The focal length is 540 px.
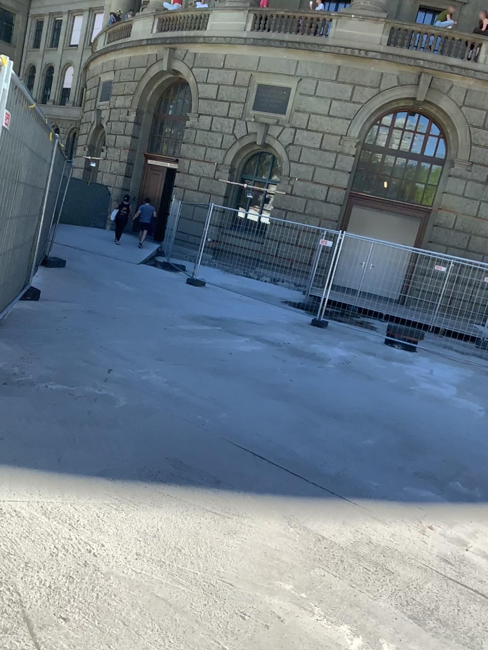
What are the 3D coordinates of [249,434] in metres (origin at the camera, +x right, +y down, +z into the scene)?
(0.03, 0.80, 3.91)

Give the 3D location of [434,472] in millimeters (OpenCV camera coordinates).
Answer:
(1402, 1105, 4031)

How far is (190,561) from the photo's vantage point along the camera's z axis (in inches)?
89.1

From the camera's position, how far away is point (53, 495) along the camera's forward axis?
2482 mm

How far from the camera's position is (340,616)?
2.16 meters

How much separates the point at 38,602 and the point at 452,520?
242cm

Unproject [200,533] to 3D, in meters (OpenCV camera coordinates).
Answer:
(-0.20, 0.96, 2.49)

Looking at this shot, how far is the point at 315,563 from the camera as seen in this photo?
8.11ft

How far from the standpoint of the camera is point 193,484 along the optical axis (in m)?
2.93

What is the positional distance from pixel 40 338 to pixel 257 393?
2008 mm

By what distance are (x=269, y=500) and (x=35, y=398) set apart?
1.68 metres

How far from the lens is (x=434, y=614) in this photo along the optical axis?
232cm

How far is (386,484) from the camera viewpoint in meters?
3.58

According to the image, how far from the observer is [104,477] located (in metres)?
2.76

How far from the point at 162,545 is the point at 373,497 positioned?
5.05 feet

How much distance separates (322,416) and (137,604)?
9.98 ft

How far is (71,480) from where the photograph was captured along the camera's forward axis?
2.65m
